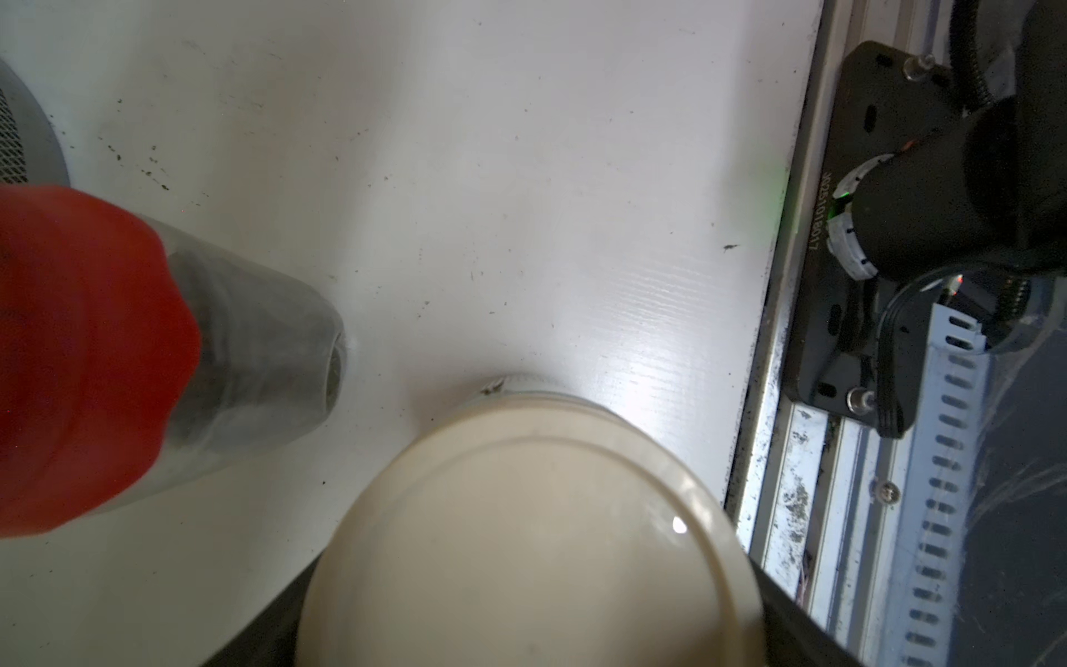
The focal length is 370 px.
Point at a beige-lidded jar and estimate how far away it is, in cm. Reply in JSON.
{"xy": [531, 554], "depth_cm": 6.7}
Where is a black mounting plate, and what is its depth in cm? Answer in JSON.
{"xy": [854, 145], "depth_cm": 20.3}
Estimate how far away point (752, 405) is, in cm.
20.2
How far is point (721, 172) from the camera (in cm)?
20.8
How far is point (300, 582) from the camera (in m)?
0.073
